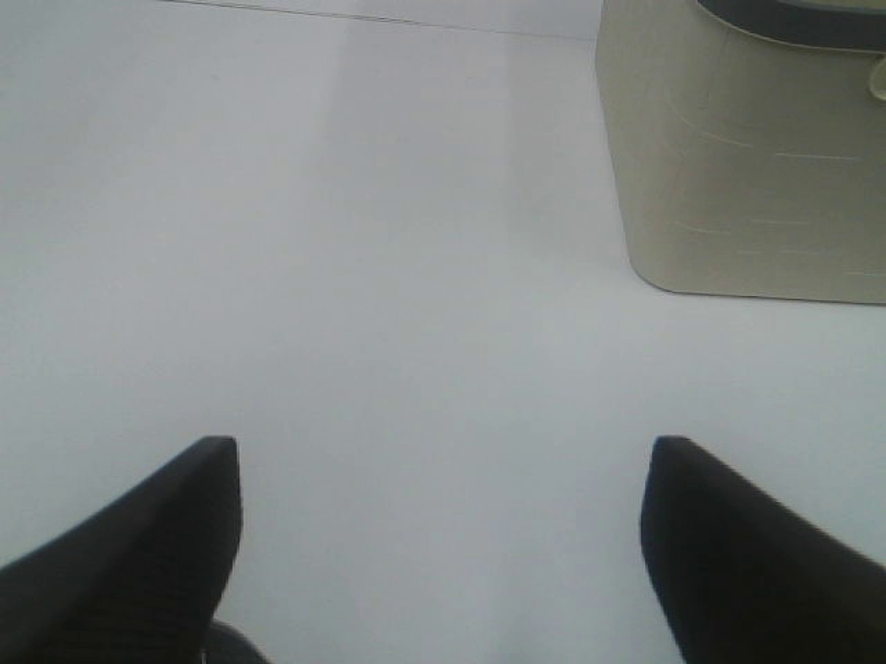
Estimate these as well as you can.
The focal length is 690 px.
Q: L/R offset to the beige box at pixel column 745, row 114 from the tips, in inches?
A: 6.2 right
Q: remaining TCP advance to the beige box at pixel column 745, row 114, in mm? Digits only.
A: 258
